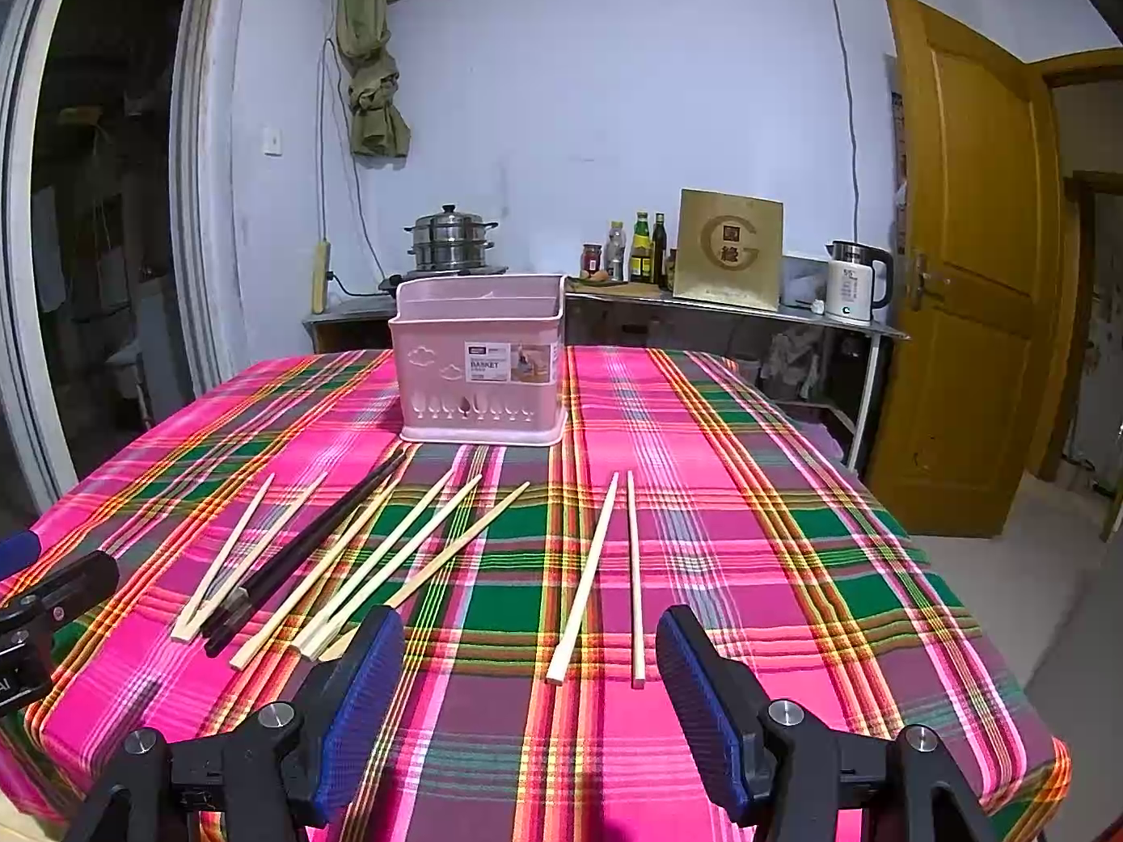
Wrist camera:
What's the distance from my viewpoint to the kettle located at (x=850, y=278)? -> 1062mm
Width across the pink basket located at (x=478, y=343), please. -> 142mm
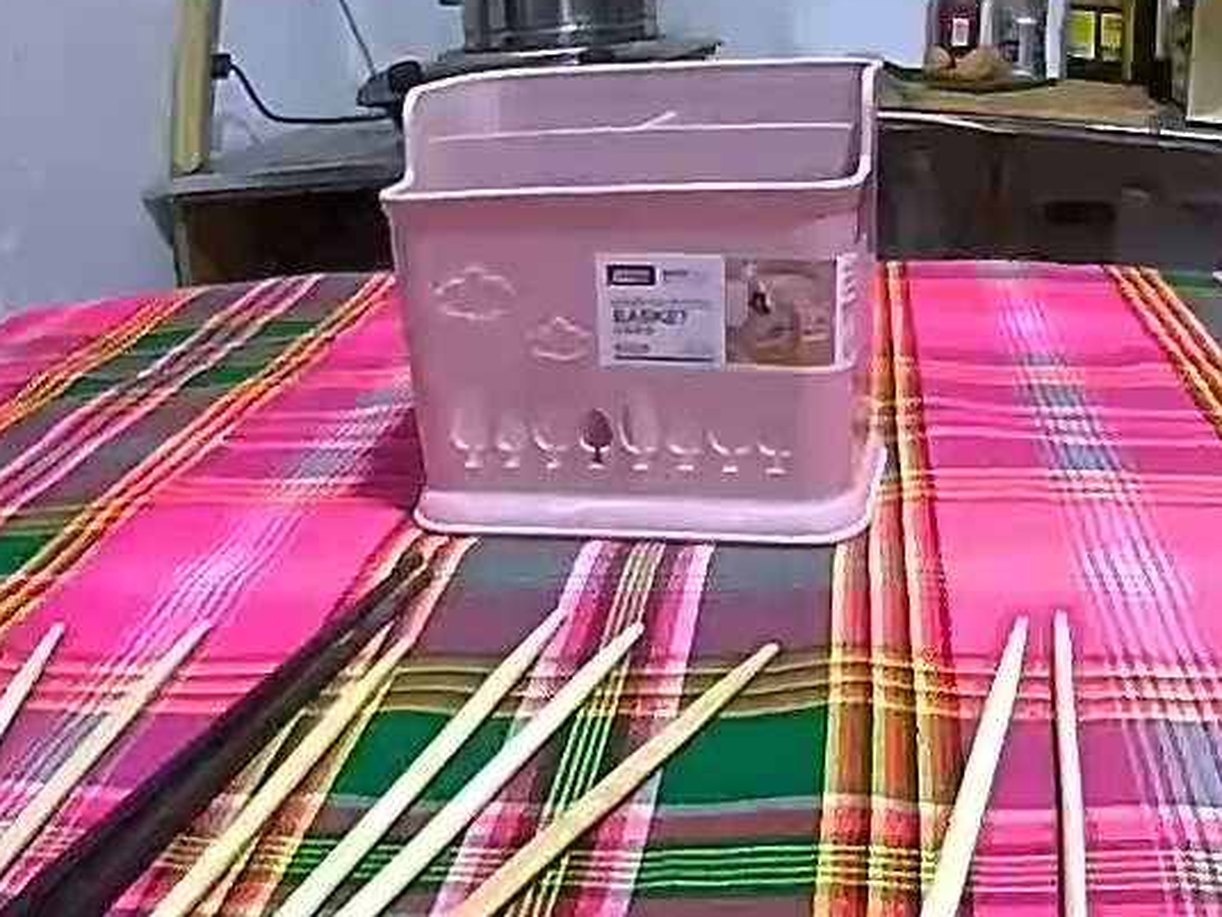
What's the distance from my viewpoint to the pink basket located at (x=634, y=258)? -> 393mm
